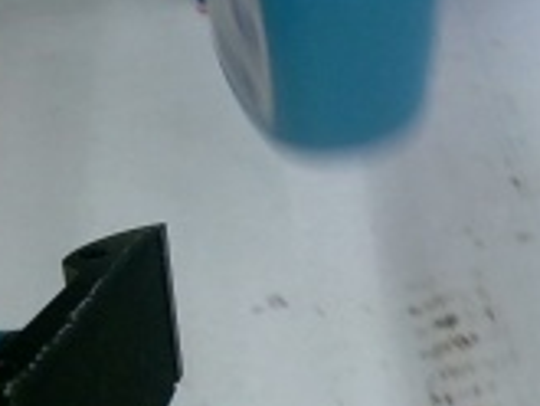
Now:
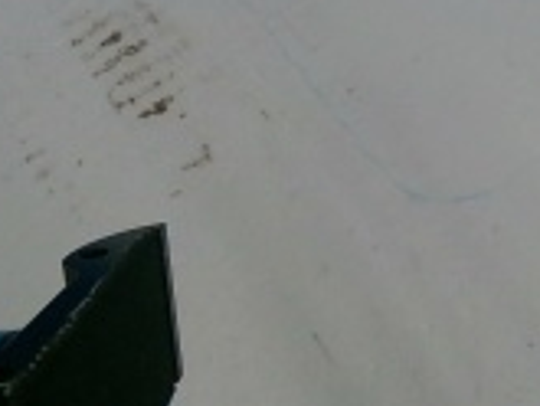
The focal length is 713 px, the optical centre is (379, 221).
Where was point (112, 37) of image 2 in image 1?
[448, 320]
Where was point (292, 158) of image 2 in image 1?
out of view
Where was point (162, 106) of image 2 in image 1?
out of view
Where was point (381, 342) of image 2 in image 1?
out of view
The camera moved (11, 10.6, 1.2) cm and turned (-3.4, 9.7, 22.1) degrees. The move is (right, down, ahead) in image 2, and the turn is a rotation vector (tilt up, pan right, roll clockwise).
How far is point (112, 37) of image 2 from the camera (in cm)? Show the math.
Match in image 1: (448, 320)
Lens distortion: small
Corrected for the turn = (448, 320) rotated by (3.4, -9.7, -22.1) degrees = (354, 268)
Shift in x = 354 − 112 = 242 px
Pixels from centre = 354 − 379 = -25 px
Depth = (focal length × move right − pixels from centre × move ahead) / shift = (713 × 11 − (-25) × 1.2) / 242 = (7843 − (-30)) / 242 = 7873 / 242 = 32.5 cm
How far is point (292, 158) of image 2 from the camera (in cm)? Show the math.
Match in image 1: out of view, so can't triangulate
Estimated depth ≈ 29.8 cm
